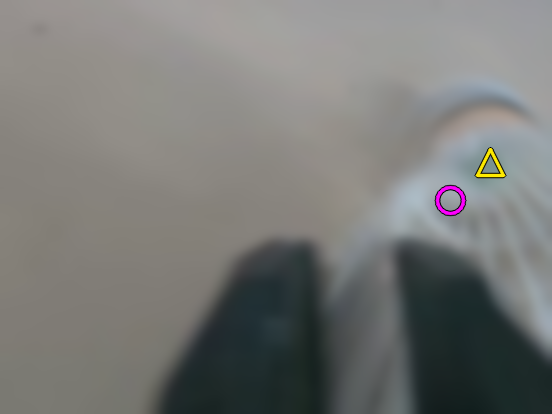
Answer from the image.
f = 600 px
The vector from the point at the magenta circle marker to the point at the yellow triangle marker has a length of 0.5 in.
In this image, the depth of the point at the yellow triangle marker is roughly 4.9 in.
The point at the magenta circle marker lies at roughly 4.8 in from the camera.
